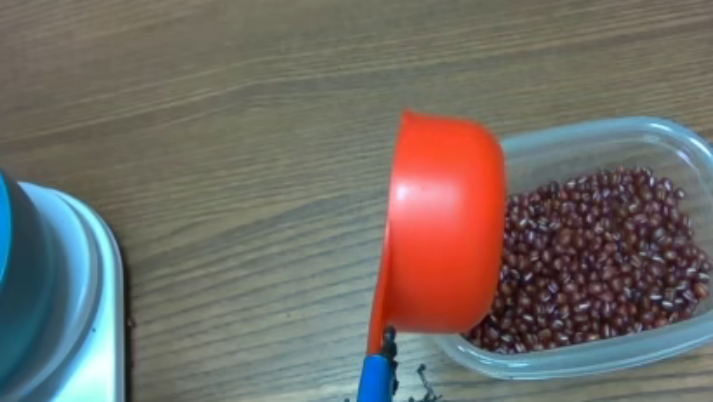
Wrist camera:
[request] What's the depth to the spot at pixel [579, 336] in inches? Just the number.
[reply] 10.4
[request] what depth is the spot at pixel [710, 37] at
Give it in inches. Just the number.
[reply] 15.0
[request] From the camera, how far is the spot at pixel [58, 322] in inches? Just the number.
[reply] 12.6
